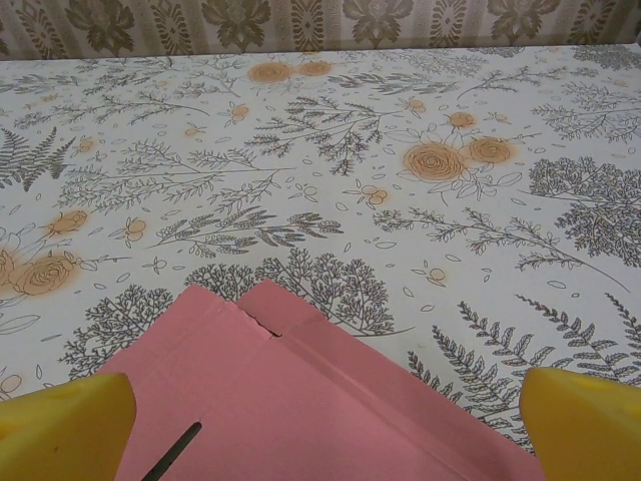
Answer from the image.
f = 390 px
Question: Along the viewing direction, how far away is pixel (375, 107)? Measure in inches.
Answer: Looks like 12.2 in.

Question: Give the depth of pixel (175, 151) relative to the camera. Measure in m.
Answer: The depth is 0.281 m.

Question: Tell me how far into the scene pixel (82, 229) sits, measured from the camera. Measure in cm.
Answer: Approximately 23.4 cm.

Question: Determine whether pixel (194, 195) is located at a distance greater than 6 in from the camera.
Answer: Yes.

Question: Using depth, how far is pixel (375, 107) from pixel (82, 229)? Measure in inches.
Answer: Roughly 8.8 in in a straight line.

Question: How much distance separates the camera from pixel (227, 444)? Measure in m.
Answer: 0.146 m or so.

